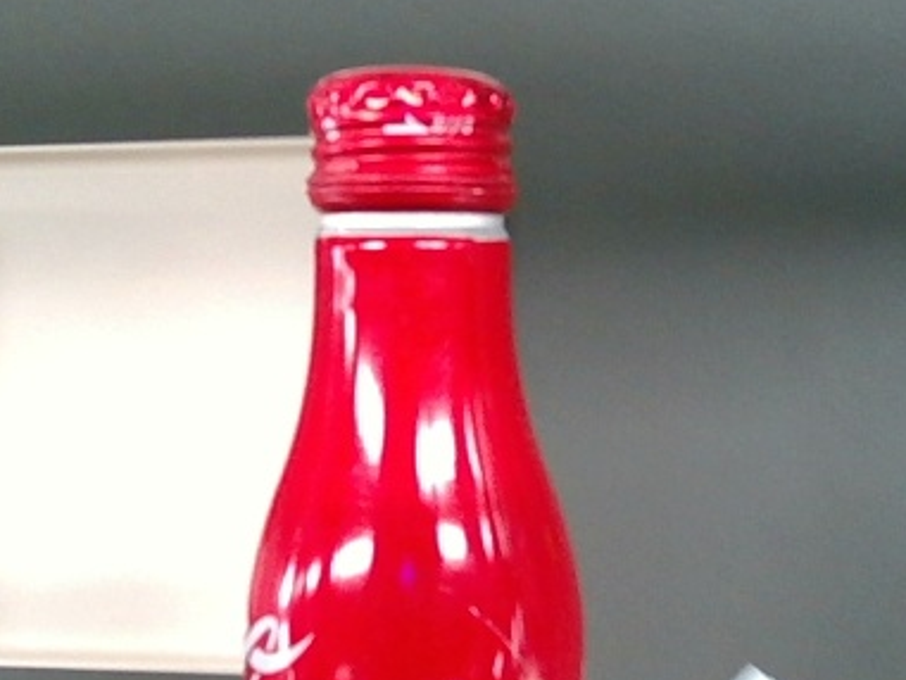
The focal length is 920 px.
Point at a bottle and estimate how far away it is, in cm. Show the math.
Pixel: (412, 569)
Opposite edges: (260, 544), (569, 544)
Span in pixels = 569 - 260 = 309 px
Real span ≈ 3.9 cm
Distance from the camera = focal length * real span / span in pixels = 920 * 3.9 / 309 = 11.6 cm
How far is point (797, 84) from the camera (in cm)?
44.6
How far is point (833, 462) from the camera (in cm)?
45.0
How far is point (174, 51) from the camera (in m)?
0.468
